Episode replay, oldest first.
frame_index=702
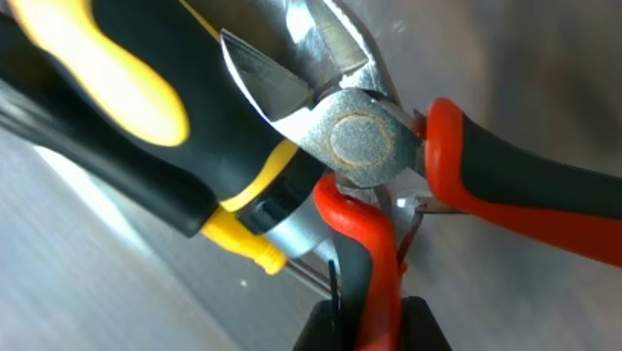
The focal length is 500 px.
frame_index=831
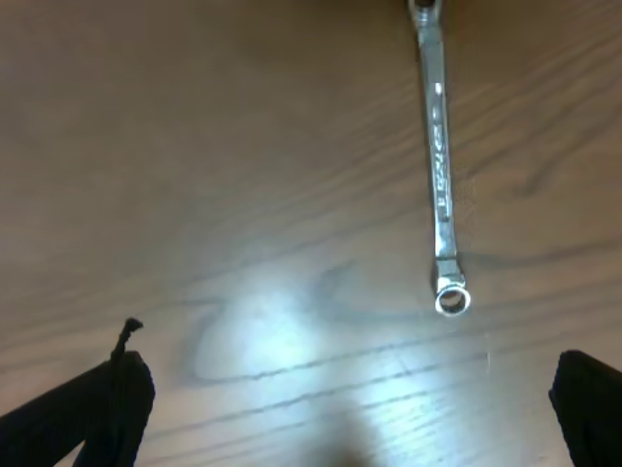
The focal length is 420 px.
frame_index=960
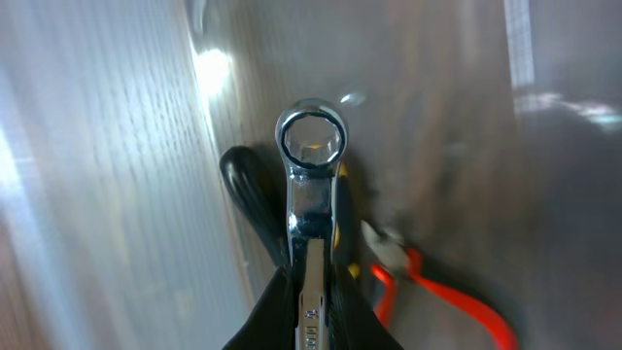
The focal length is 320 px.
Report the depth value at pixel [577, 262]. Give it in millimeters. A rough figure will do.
163 mm.
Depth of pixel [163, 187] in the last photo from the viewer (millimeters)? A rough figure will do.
Roughly 181 mm.
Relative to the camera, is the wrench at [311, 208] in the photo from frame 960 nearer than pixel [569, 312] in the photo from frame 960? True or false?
True.
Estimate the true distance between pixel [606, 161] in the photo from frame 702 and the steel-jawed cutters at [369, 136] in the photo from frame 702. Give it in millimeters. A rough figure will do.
Around 81 mm.
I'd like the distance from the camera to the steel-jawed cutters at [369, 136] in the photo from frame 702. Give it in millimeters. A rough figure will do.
Estimated at 75 mm.
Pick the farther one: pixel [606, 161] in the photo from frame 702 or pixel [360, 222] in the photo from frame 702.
The more distant is pixel [606, 161] in the photo from frame 702.
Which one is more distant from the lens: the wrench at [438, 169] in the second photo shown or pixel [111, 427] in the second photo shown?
It would be the wrench at [438, 169] in the second photo shown.
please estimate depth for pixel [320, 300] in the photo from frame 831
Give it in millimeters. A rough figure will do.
235 mm.
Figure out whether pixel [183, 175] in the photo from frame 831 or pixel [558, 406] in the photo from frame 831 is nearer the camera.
Pixel [558, 406] in the photo from frame 831, I think.
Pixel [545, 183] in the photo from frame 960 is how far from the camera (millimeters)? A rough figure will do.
Estimated at 157 mm.
